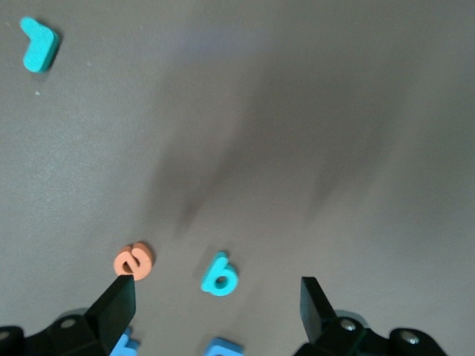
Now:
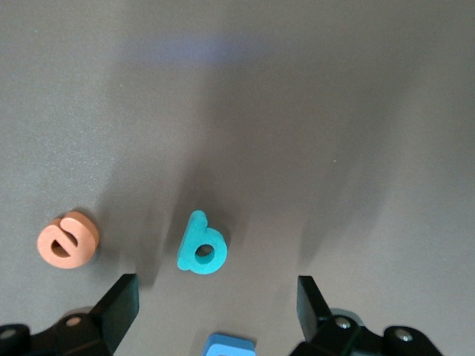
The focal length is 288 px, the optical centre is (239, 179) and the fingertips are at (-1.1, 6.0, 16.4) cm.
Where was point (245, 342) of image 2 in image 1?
[236, 346]
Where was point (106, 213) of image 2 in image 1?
[160, 245]
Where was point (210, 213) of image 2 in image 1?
[230, 254]
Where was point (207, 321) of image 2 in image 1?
[213, 329]
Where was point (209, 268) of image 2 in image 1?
[223, 292]
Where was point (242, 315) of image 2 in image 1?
[238, 327]
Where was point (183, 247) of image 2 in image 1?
[208, 276]
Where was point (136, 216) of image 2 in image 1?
[179, 248]
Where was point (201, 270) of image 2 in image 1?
[217, 293]
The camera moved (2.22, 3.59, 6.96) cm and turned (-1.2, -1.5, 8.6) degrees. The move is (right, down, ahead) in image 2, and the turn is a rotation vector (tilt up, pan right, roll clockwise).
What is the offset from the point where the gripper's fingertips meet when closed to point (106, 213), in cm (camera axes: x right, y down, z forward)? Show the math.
In image 1: (160, 245)
Lens distortion: small
With the camera's turn undone = (160, 245) rotated by (1.2, 1.5, -8.6) degrees = (179, 249)
Shift in x = 179 − 106 = 73 px
Pixels from centre = 179 − 239 = -60 px
Depth = (focal length × move right − pixels from centre × move ahead) ÷ shift = (288 × 2.22 − (-60) × 6.96) ÷ 73 = (639.36 − (-417.6)) ÷ 73 = 1056.96 ÷ 73 = 14.5 cm
Right of the camera = (x − centre x) × depth ÷ focal length = (106 − 239) × 14.5 ÷ 288 = -6.7 cm
Down from the camera = (y − centre y) × depth ÷ focal length = (213 − 179) × 14.5 ÷ 288 = 1.7 cm
Offset = (right, down, depth) − fingertips = (-6.7, 1.7, 14.5) − (-1.1, 6.0, 16.4) = (-5.6, -4.3, -1.9) cm
Between the fingers? no
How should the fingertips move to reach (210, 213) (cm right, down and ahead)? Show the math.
In image 1: (230, 254)
Lens distortion: small
With the camera's turn undone = (230, 254) rotated by (1.2, 1.5, -8.6) degrees = (248, 248)
Shift in x = 248 − 210 = 38 px
Pixels from centre = 248 − 239 = 9 px
Depth = (focal length × move right − pixels from centre × move ahead) ÷ shift = (288 × 2.22 − 9 × 6.96) ÷ 38 = (639.36 − 62.64) ÷ 38 = 576.72 ÷ 38 = 15.2 cm
Right of the camera = (x − centre x) × depth ÷ focal length = (210 − 239) × 15.2 ÷ 288 = -1.5 cm
Down from the camera = (y − centre y) × depth ÷ focal length = (213 − 179) × 15.2 ÷ 288 = 1.8 cm
Offset = (right, down, depth) − fingertips = (-1.5, 1.8, 15.2) − (-1.1, 6.0, 16.4) = (-0.4, -4.2, -1.2) cm
Between the fingers? no
